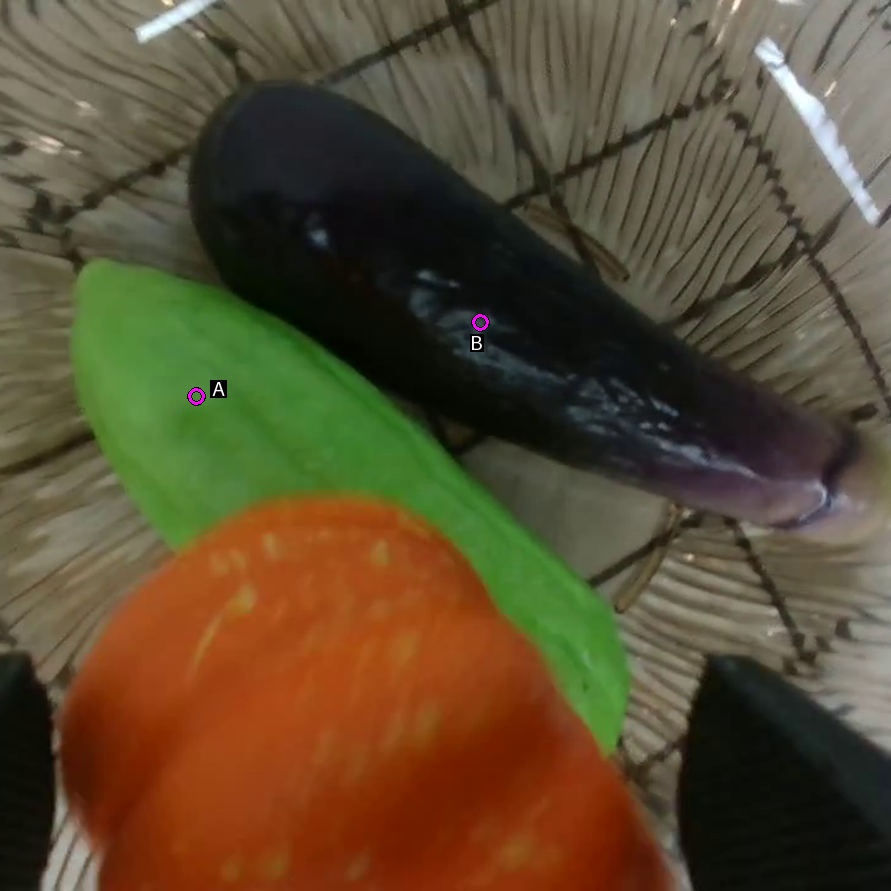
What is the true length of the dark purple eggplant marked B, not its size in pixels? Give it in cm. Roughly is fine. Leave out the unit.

12

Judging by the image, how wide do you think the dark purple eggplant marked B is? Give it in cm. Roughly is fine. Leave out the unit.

3

